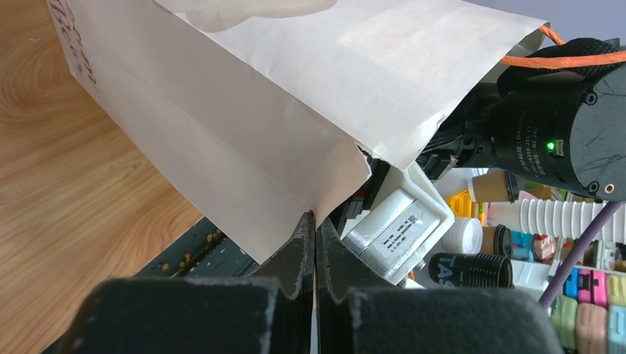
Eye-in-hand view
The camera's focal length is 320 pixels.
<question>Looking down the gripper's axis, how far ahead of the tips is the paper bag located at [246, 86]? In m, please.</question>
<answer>~0.036 meters</answer>
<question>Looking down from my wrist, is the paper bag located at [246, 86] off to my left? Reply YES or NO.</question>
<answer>YES</answer>
